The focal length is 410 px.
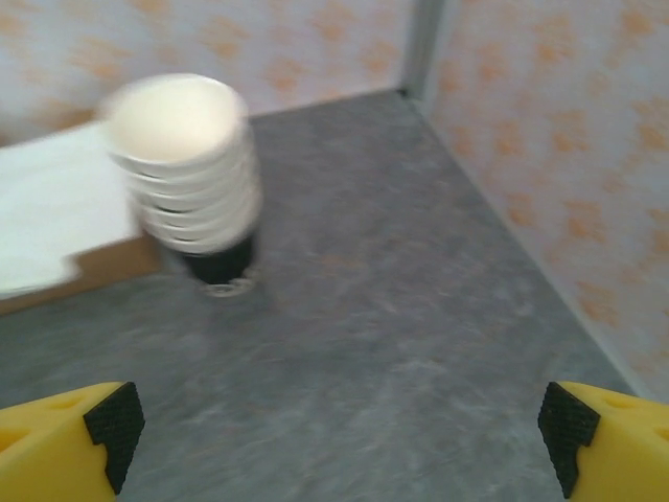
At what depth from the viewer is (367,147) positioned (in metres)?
0.537

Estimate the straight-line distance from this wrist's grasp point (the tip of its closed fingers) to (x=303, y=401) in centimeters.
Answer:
27.3

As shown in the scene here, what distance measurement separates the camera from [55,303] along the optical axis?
39.1 cm

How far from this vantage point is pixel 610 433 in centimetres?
7.1

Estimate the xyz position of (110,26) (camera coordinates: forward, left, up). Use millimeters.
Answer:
(445, 251, 243)

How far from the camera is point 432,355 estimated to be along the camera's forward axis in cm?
37.5

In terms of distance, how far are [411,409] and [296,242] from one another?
0.204 metres

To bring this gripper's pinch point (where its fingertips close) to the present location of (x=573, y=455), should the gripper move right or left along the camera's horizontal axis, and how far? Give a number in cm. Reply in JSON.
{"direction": "right", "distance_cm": 4.7}

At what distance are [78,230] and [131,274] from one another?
6.2 centimetres

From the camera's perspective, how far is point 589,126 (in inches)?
15.38

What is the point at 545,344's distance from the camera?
38.5 centimetres

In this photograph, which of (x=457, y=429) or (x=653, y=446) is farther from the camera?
(x=457, y=429)

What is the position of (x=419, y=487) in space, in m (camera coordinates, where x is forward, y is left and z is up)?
(0.313, -0.062, -0.185)

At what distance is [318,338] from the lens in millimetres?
381

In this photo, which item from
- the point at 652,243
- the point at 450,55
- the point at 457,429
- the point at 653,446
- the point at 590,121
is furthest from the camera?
the point at 450,55

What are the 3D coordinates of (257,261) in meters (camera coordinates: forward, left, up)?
(0.428, 0.085, -0.015)

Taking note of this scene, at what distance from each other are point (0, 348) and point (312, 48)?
1.597 feet

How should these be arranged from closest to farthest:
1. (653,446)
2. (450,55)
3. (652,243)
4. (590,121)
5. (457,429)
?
1. (653,446)
2. (457,429)
3. (652,243)
4. (590,121)
5. (450,55)

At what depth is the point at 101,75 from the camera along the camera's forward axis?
0.479m

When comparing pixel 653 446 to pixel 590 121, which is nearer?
pixel 653 446

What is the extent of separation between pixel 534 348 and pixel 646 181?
0.582ft

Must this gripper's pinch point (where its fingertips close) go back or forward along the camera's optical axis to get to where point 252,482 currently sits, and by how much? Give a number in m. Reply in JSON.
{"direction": "forward", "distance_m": 0.217}

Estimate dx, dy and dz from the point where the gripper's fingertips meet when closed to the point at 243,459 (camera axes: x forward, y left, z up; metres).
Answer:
(0.226, 0.076, -0.132)

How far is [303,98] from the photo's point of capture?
606mm

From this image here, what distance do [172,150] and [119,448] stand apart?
202 mm

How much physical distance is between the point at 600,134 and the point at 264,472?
1.378ft

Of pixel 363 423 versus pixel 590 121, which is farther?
pixel 590 121
